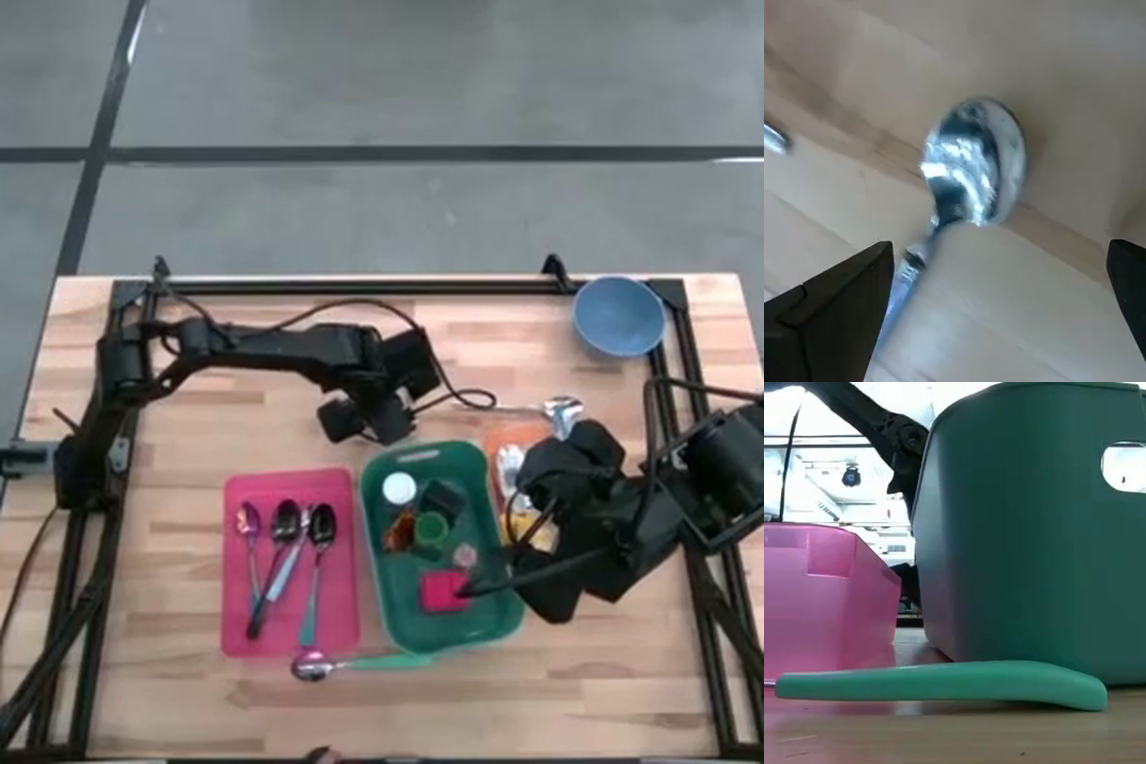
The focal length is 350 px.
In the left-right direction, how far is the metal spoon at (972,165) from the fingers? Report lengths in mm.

left 9

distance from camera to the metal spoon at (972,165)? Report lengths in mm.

99

